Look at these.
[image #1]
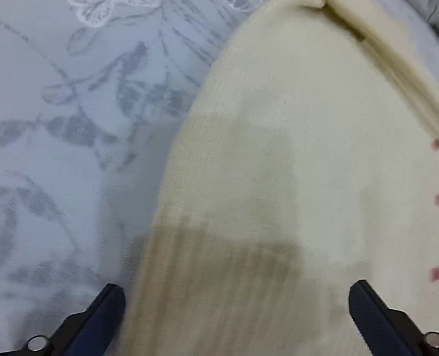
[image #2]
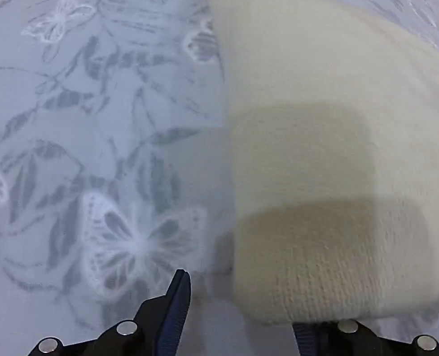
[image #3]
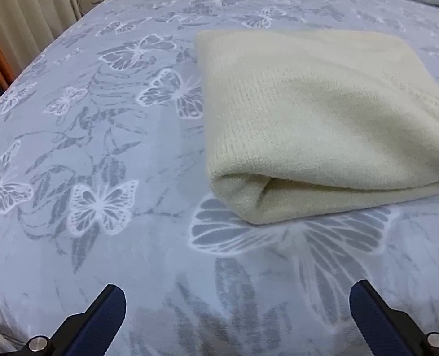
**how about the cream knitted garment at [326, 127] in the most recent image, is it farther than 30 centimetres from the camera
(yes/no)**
no

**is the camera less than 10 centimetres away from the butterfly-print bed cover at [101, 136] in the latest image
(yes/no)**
no

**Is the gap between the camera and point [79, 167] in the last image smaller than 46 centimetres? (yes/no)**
yes

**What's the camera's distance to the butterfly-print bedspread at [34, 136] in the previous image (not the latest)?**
Its depth is about 14.5 centimetres.

